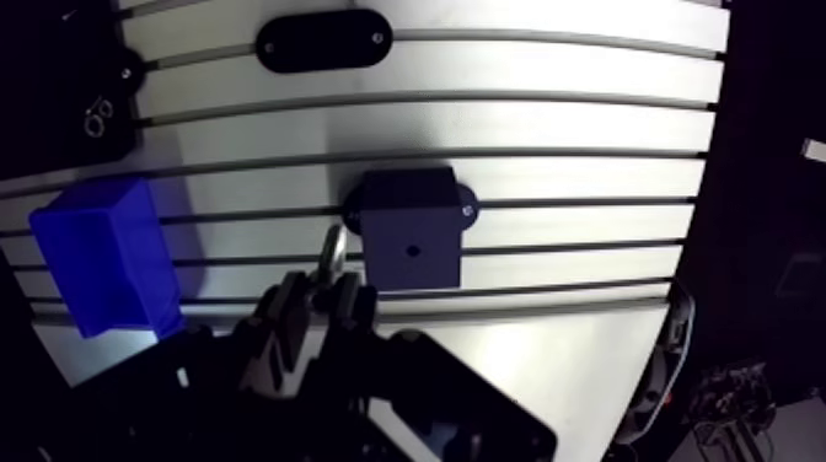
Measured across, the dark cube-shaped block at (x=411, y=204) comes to 0.07m.
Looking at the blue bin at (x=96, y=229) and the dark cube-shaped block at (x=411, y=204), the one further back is the blue bin.
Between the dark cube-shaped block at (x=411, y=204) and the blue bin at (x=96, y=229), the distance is 0.33m.
